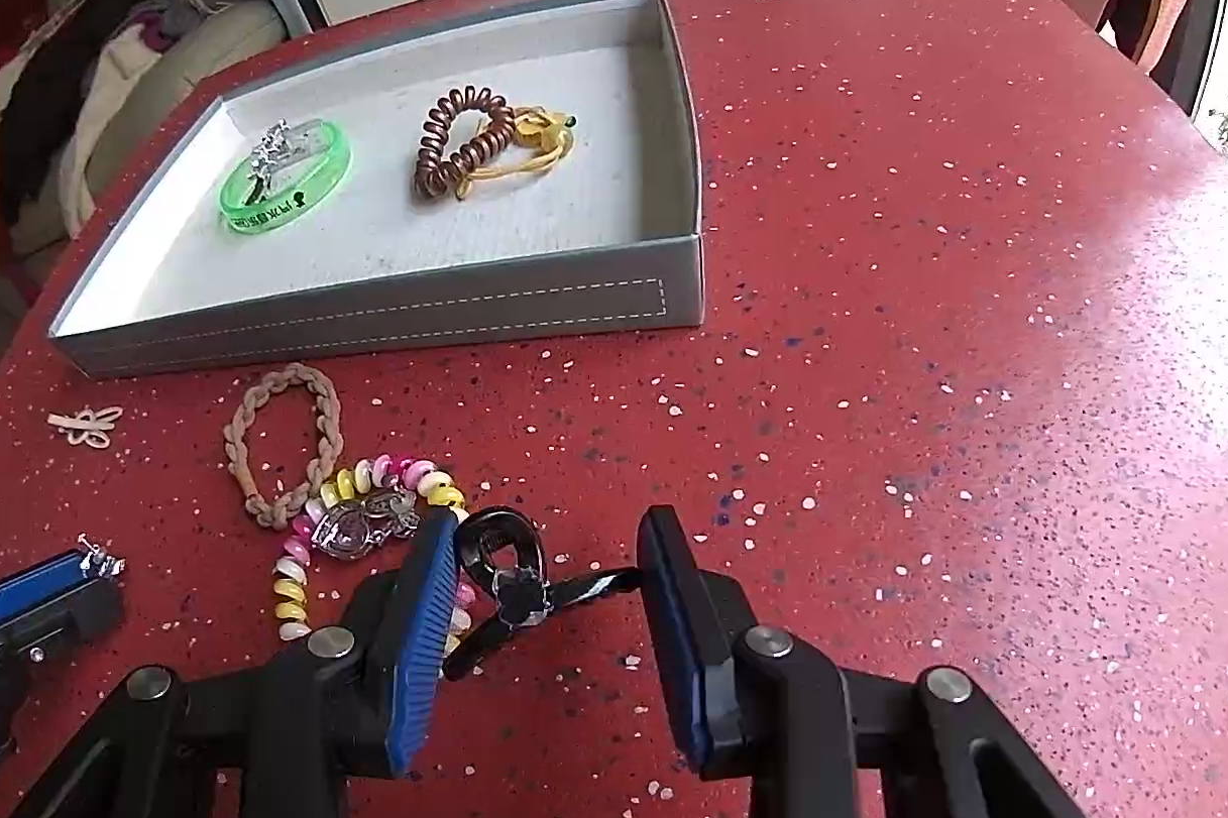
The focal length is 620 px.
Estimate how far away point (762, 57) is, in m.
0.273
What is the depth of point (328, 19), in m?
1.010
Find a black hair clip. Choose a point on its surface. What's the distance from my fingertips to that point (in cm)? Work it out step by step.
Where the fingertips would meet: at (550, 541), depth ≈ 12.9 cm
Black hair clip: at (525, 598), depth ≈ 11.4 cm
Forward = object depth − fingertip depth = 11.4 − 12.9 = -1.5 cm
Right of the fingertips ≈ -0.5 cm
Down from the fingertips ≈ 0.8 cm
Total distance = √(forward² + right² + down²) = √((-1.5)² + (-0.5)² + 0.8²) = 1.8 cm
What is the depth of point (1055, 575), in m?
0.111
